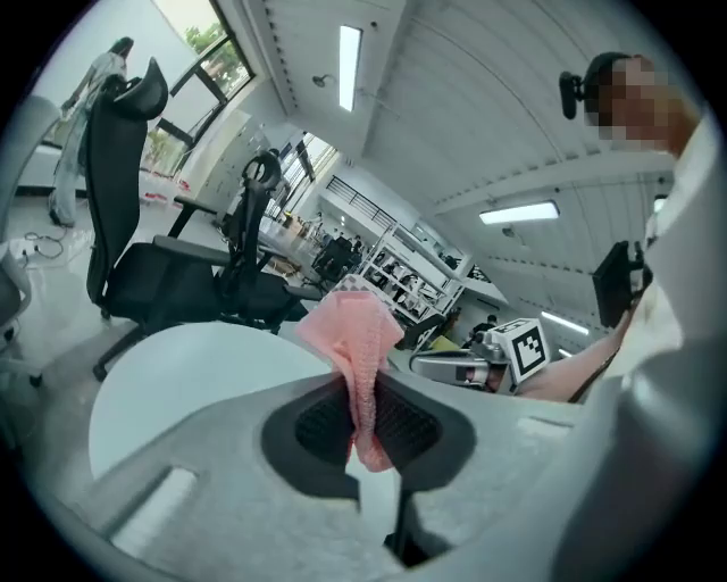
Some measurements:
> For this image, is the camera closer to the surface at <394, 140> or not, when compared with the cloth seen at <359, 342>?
no
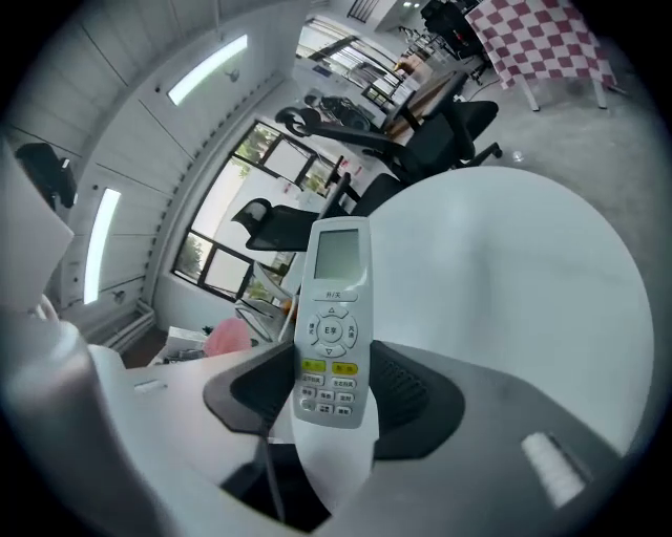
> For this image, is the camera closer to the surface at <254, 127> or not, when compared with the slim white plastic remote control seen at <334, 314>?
no
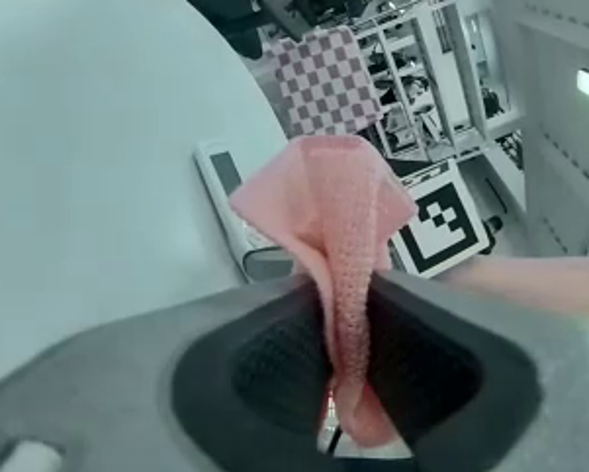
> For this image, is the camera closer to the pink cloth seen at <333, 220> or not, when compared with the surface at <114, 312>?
yes
